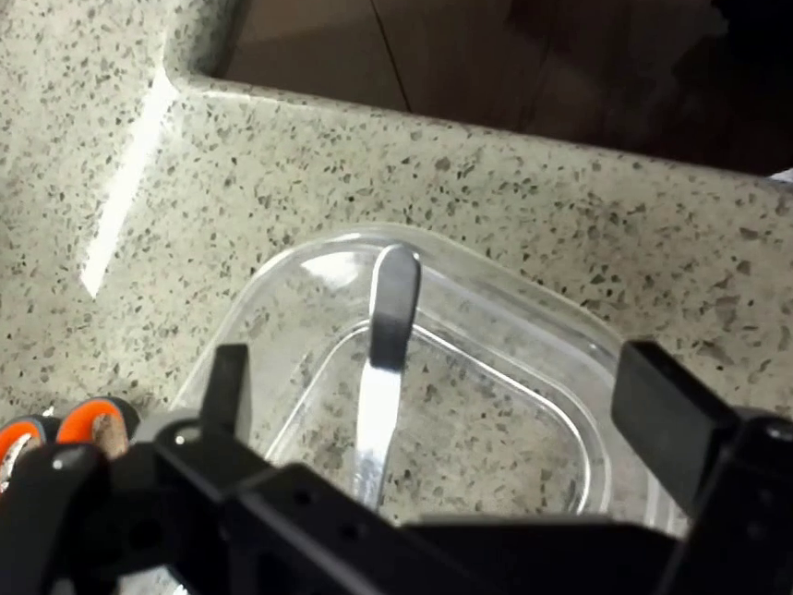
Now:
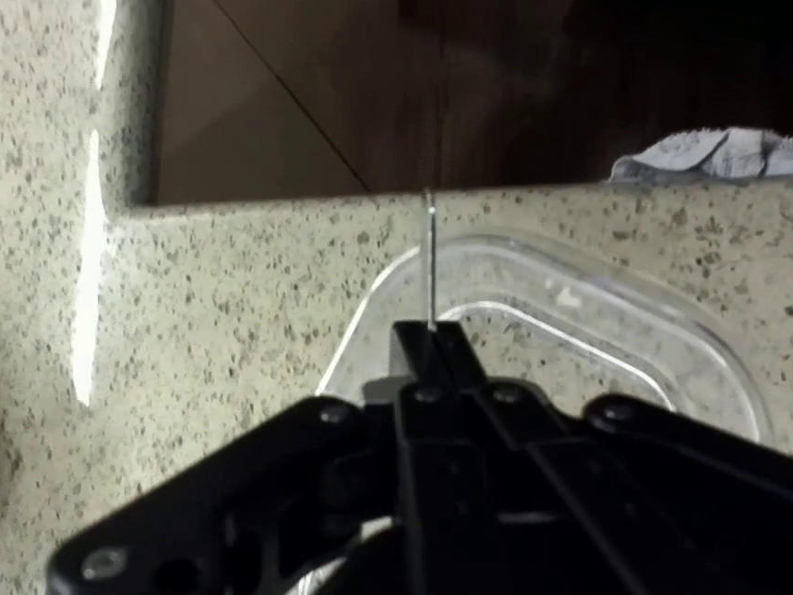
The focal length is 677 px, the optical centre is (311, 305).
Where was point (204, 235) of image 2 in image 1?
[265, 118]
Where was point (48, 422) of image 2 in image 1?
[39, 274]
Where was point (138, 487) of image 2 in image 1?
[116, 368]
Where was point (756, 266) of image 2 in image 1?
out of view
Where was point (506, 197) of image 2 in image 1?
[622, 159]
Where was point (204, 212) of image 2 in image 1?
[271, 95]
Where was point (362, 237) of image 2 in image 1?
[442, 163]
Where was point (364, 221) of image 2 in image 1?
[449, 146]
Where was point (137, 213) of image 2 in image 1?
[197, 79]
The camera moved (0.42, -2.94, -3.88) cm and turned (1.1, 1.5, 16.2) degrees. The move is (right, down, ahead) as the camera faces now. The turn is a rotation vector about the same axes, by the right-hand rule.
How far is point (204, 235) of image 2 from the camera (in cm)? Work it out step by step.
Match in image 1: (265, 118)
Lens distortion: small
Without the rotation = (265, 118) rotated by (-1.1, -1.5, -16.2) degrees = (199, 154)
Shift in y = 154 − 235 = -81 px
Pixels from centre = 154 − 305 = -151 px
Depth = (focal length × move down − pixels from centre × move ahead) / shift = (677 × (-2.94) − (-151) × (-3.88)) / (-81) = (-1990.38 − 585.88) / (-81) = -2576.26 / (-81) = 31.8 cm
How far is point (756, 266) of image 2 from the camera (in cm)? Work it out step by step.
Match in image 1: out of view, so can't triangulate
Estimated depth ≈ 24.5 cm
